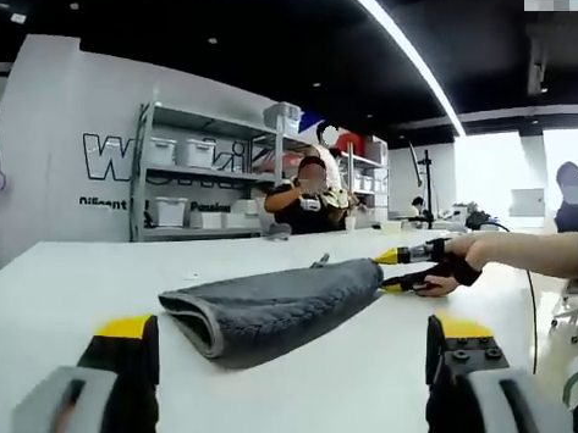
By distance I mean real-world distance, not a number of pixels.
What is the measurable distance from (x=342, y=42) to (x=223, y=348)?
338.6 centimetres

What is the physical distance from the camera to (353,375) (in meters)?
0.199

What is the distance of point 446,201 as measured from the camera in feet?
19.234

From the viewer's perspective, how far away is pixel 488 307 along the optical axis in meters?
0.291

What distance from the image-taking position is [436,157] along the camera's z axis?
613.8cm

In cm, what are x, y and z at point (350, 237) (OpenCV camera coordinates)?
(34.7, 12.0, 144.4)

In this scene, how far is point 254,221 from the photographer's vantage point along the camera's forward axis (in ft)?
9.590

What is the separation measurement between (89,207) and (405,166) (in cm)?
695.0

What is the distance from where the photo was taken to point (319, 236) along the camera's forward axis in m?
1.565

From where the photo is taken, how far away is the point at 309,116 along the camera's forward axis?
4946 mm

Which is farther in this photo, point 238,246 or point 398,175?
point 398,175

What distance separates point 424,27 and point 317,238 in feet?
9.709

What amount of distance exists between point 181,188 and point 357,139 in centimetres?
448.5

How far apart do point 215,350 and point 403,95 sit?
4984mm

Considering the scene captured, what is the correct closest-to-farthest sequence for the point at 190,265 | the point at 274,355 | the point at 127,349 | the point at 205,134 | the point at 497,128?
the point at 127,349
the point at 274,355
the point at 190,265
the point at 205,134
the point at 497,128

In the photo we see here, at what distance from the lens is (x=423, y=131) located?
234.74 inches

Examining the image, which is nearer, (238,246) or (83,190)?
(238,246)

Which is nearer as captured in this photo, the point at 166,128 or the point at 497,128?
the point at 166,128

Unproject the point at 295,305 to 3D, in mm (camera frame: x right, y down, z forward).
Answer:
(6, 102, 283)

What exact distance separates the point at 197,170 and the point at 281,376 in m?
2.308

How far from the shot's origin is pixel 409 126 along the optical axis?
18.563 feet

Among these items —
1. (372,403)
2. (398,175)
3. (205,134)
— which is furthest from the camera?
(398,175)

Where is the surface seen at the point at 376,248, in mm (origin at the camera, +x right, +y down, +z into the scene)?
(355, 132, 1002)
